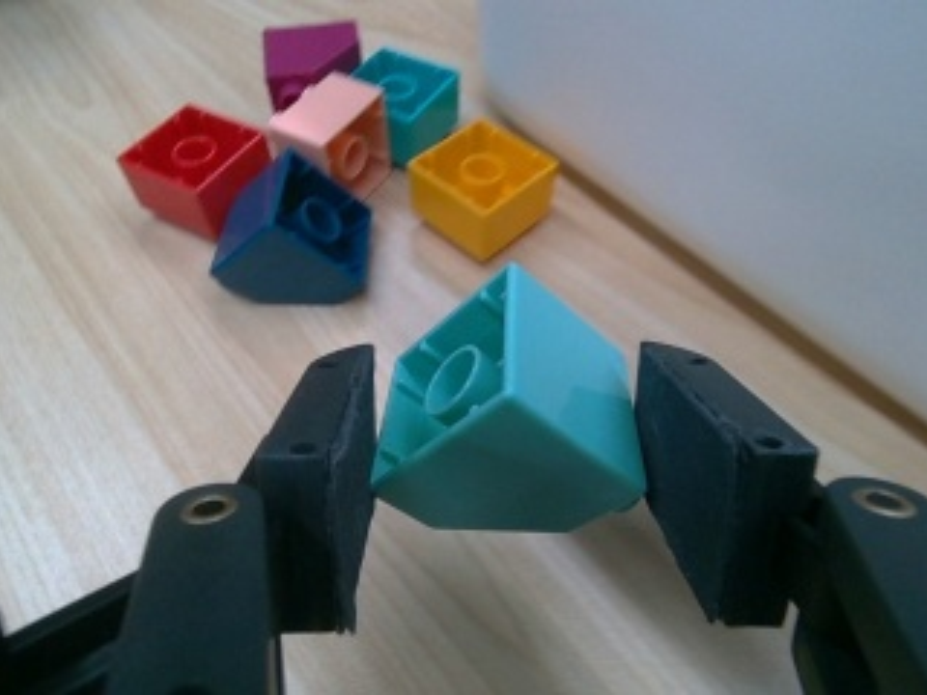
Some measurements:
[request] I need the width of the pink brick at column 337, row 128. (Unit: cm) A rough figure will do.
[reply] Something like 3 centimeters.
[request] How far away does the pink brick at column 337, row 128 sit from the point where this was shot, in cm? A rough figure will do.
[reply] Looks like 18 centimeters.
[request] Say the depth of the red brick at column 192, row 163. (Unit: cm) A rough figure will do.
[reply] Roughly 18 centimeters from the viewpoint.
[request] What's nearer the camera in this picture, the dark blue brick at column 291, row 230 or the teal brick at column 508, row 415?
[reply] The teal brick is in front.
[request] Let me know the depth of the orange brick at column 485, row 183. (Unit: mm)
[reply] Roughly 180 millimeters.
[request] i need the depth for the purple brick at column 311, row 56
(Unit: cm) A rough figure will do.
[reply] Its depth is about 20 centimeters.
